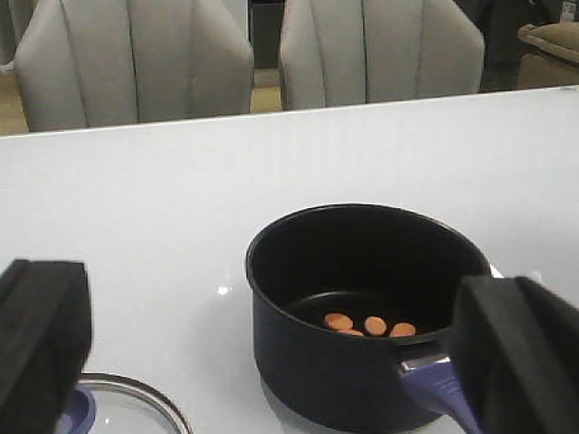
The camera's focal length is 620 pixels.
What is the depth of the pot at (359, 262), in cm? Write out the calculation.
Real size: about 17.3 cm
Opposite edges: (360, 432), (371, 206)
Size in the image = sqrt((371 - 360)^2 + (432 - 206)^2) = 226 px
Depth = focal length * real size / size in the image = 620 * 17.3 / 226 = 47.5 cm
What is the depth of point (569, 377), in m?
0.081
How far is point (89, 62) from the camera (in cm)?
132.7
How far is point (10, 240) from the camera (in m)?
0.633
